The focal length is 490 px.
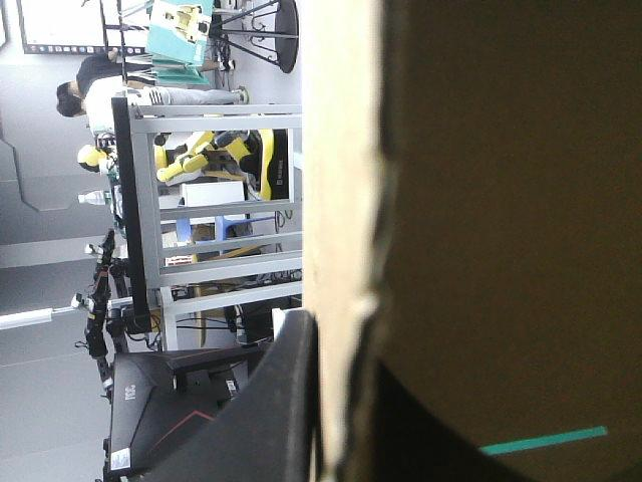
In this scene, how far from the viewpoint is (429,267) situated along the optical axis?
0.09 meters

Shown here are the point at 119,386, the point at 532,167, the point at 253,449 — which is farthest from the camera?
the point at 119,386

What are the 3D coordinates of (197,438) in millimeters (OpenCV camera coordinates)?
(-16, 30, 68)

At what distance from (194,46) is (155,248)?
1.77m

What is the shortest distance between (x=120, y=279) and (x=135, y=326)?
12.15 inches

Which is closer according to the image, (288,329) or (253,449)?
(253,449)

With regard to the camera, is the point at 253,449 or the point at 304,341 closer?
the point at 253,449

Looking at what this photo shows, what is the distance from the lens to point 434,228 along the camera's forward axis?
0.09 m

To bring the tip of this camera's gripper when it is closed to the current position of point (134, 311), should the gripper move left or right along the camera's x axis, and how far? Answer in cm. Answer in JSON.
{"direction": "left", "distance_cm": 69.5}

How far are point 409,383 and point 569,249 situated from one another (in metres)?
0.04

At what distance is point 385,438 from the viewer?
0.07 meters

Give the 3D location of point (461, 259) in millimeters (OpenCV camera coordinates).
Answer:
(27, 8, 92)

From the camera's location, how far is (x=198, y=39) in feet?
10.40

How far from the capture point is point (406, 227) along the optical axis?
90 millimetres

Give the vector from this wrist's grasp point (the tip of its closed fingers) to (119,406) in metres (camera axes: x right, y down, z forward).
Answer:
(-0.595, 0.540, 1.387)

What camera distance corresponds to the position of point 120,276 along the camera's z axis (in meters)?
2.18

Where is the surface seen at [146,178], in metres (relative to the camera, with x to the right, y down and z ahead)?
(-0.616, -0.138, 1.803)

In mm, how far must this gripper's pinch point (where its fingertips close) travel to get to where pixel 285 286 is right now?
1881

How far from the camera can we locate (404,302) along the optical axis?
9.2cm

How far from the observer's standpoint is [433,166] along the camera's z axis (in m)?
0.09

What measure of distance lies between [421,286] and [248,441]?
0.04 m

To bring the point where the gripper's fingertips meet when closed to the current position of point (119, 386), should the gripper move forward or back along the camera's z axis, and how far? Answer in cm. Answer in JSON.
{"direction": "forward", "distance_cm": 149.7}

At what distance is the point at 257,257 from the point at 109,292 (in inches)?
26.41

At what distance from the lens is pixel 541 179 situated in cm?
9.0

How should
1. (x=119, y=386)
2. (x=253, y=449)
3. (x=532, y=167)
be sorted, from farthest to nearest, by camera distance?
(x=119, y=386), (x=532, y=167), (x=253, y=449)

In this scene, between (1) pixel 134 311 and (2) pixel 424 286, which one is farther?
(1) pixel 134 311
